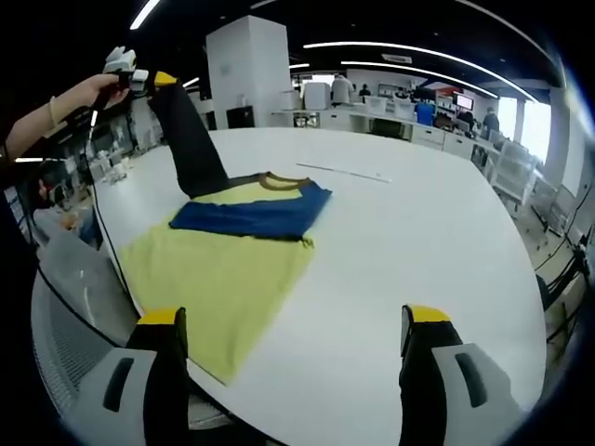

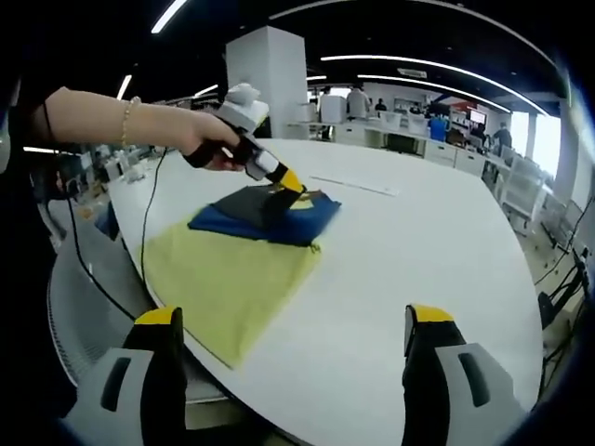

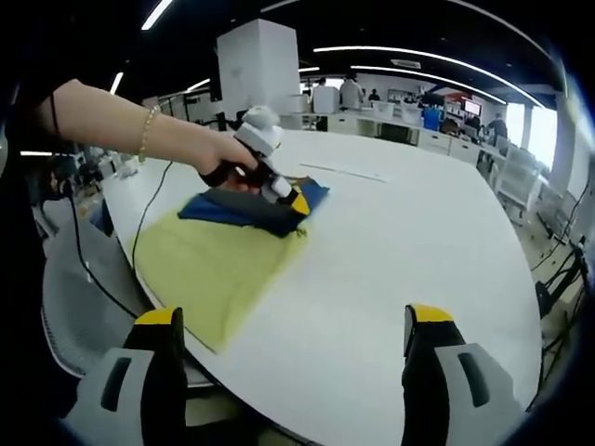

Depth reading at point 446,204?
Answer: 39.1 centimetres.
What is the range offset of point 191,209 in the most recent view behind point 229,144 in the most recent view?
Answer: 19.2 centimetres.
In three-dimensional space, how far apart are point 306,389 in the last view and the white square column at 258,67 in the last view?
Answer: 335.2 centimetres.
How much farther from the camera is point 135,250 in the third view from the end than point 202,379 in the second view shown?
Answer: 16.1 centimetres.
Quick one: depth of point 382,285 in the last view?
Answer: 24.1 centimetres.
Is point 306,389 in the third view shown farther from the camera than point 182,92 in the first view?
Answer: No.
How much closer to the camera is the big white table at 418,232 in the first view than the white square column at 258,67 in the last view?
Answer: 194.6 centimetres.
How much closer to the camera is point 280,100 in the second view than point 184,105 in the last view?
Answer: 204.4 centimetres.
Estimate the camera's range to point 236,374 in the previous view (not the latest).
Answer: 16.7 centimetres.
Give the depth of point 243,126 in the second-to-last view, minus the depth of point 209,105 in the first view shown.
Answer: -269.3 centimetres.
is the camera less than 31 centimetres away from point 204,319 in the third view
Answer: Yes.
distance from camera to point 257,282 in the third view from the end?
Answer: 26.1 centimetres.
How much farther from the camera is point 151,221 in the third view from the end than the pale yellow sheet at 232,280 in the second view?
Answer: 11.6 centimetres.
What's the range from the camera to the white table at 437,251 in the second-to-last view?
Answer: 30.6 centimetres.
